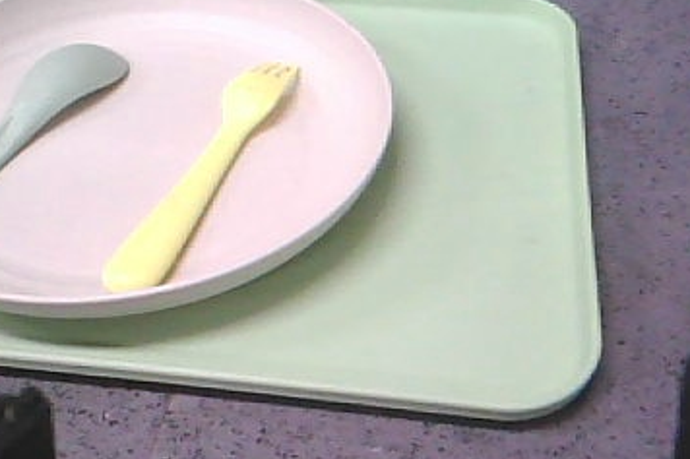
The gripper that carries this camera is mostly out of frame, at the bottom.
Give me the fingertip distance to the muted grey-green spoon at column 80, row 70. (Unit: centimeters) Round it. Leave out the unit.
36
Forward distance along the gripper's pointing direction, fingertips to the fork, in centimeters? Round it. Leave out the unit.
23
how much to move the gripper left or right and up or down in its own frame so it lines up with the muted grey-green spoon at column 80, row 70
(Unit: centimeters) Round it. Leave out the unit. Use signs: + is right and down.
[-12, 3]
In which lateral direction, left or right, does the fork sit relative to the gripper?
left
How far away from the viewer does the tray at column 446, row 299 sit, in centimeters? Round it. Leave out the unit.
36
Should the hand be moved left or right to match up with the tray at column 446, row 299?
right
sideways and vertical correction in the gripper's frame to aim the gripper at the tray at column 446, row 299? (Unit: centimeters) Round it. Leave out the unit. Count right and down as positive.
[4, 9]
